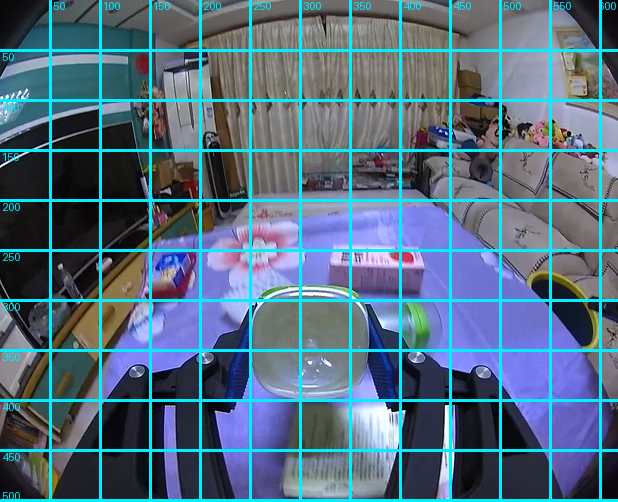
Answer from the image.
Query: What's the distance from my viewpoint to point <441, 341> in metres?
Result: 0.2 m
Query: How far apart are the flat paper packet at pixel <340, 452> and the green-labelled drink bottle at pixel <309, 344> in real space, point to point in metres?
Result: 0.1 m
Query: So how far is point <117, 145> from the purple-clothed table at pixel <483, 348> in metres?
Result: 2.1 m
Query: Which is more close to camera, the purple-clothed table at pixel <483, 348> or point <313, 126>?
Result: the purple-clothed table at pixel <483, 348>
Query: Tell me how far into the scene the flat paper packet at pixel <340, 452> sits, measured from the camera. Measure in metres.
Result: 0.1 m
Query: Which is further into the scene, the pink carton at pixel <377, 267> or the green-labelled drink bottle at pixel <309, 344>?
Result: the pink carton
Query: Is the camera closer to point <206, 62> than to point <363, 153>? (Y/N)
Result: Y
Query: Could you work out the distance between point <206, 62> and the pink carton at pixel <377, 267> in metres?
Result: 2.8 m
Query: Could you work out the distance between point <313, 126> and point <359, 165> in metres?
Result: 0.7 m
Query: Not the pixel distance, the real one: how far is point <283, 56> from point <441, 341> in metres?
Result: 3.0 m
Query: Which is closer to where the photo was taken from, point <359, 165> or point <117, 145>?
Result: point <117, 145>
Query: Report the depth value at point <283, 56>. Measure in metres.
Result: 2.0 m
